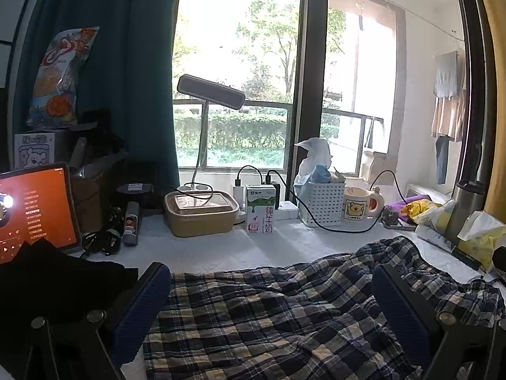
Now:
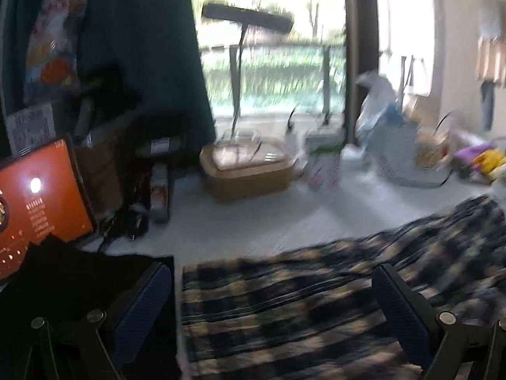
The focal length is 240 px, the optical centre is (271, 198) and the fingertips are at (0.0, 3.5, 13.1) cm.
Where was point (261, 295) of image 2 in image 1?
[197, 297]
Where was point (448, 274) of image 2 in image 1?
[346, 293]
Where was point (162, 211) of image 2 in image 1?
[132, 236]
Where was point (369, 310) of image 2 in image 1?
[274, 312]
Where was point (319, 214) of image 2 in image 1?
[252, 251]
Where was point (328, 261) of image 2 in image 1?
[250, 281]
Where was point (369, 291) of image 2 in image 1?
[274, 299]
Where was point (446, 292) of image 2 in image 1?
[343, 307]
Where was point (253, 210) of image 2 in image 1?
[201, 244]
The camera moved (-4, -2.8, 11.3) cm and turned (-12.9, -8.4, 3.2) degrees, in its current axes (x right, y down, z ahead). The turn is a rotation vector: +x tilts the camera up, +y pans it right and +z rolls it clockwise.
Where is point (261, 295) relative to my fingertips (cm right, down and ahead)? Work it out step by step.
Same point in image 1: (197, 297)
Lens distortion: too large to triangulate
Depth ≈ 22.9 cm
Right of the camera ≈ -1.0 cm
Down from the camera ≈ 9.9 cm
From the fingertips = (right, down, depth) - fingertips = (-1.0, 9.9, 22.9) - (0.0, 3.5, 13.1) = (-1.0, 6.4, 9.8) cm
Would closing now pinch that exact spot? no
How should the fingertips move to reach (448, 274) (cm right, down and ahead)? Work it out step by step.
Same point in image 1: (346, 293)
Lens distortion: too large to triangulate
Depth ≈ 21.4 cm
Right of the camera ≈ 20.8 cm
Down from the camera ≈ 9.0 cm
From the fingertips = (right, down, depth) - fingertips = (20.8, 9.0, 21.4) - (0.0, 3.5, 13.1) = (20.8, 5.5, 8.3) cm
Would closing now pinch that exact spot? no
